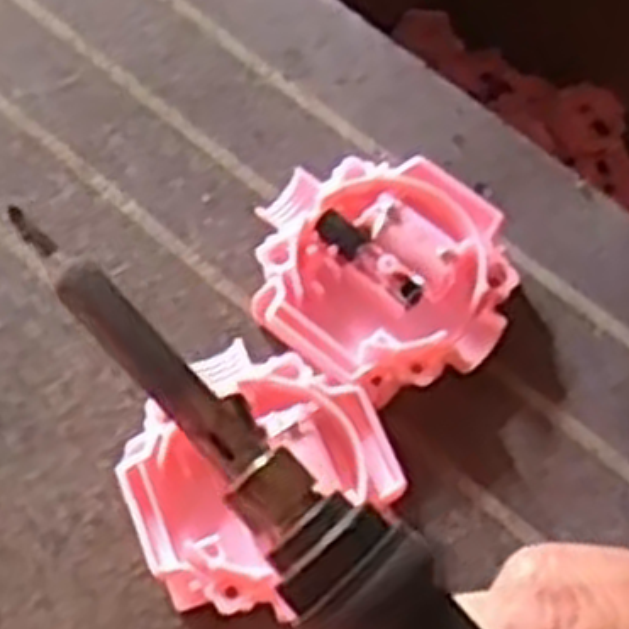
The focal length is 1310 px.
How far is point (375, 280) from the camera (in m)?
0.276
